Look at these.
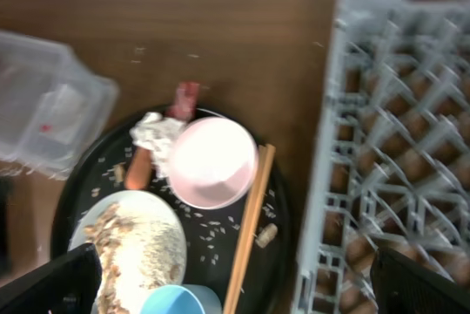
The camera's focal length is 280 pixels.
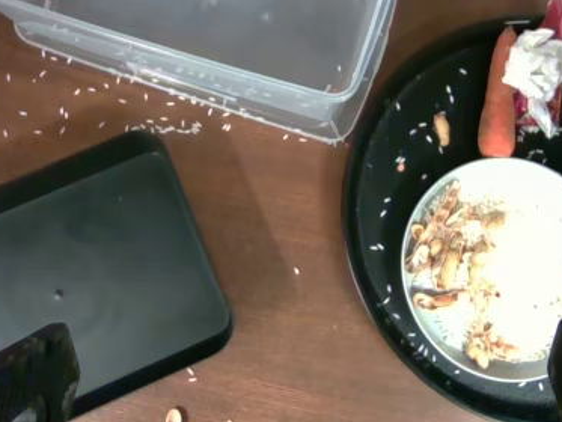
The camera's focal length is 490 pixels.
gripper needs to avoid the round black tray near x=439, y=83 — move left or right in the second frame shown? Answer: left
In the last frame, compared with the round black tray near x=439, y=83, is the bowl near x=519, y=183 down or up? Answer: down
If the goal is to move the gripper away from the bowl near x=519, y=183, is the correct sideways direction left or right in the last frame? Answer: left
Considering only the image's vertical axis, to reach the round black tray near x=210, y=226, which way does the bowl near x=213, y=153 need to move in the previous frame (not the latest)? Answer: down
